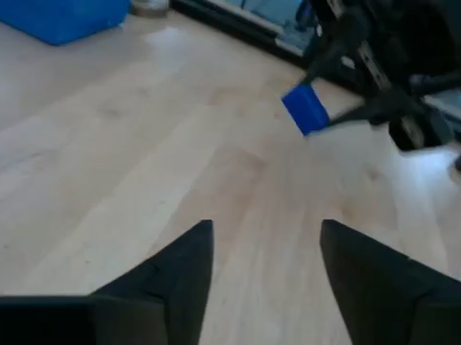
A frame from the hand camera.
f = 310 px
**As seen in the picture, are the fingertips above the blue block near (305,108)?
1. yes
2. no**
2

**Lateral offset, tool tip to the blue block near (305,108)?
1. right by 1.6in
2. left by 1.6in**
1

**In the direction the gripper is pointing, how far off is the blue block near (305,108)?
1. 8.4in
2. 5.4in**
2

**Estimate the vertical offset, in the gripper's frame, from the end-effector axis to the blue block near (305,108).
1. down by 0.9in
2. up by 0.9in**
2

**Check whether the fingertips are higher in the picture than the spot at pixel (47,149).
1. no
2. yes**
1

